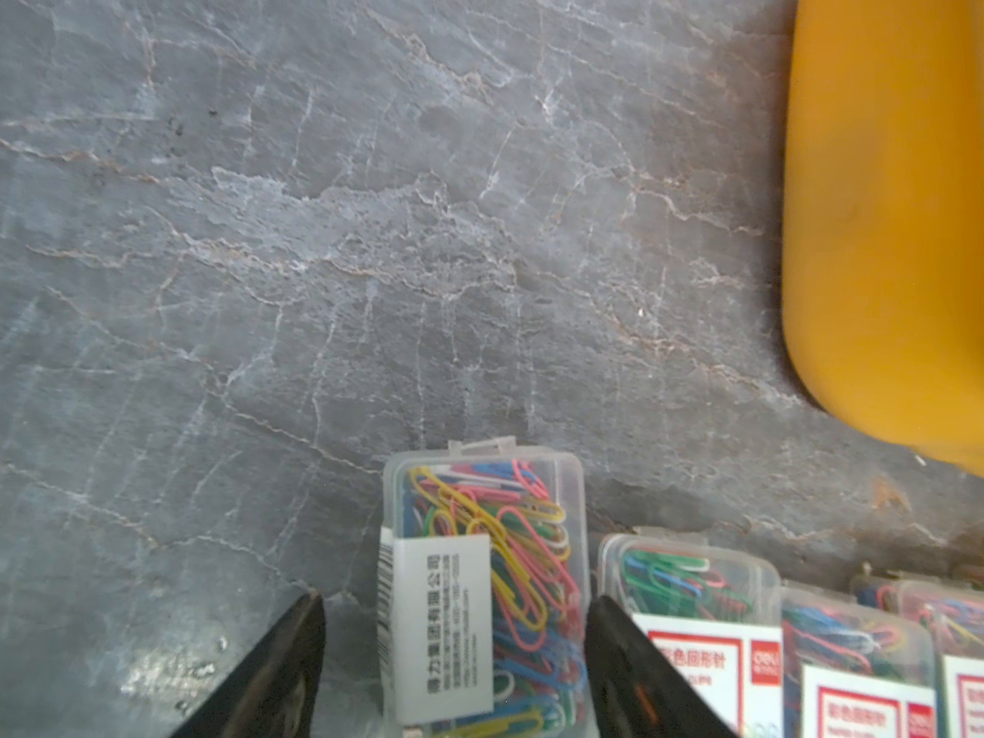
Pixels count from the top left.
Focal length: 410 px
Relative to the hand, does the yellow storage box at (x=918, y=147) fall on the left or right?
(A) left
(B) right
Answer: B
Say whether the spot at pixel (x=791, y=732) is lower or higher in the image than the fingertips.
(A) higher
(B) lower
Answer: B
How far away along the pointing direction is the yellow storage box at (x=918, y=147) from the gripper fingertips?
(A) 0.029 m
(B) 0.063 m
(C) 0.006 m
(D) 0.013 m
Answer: B
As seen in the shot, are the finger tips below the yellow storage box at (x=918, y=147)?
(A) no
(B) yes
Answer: B
